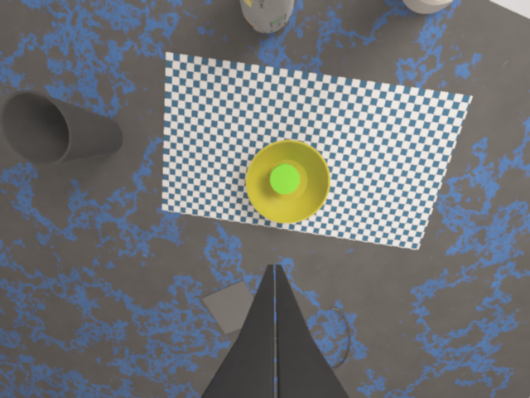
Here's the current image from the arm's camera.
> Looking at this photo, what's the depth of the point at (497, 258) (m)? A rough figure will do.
0.36
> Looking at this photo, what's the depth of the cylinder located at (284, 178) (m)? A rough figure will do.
0.31
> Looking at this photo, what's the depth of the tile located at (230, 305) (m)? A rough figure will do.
0.41
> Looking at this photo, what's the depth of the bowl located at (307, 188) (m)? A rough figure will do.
0.35
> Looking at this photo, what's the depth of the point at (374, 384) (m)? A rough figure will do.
0.44
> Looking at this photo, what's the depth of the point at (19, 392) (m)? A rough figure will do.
0.51
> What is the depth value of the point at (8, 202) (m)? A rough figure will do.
0.39
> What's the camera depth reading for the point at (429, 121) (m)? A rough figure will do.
0.32
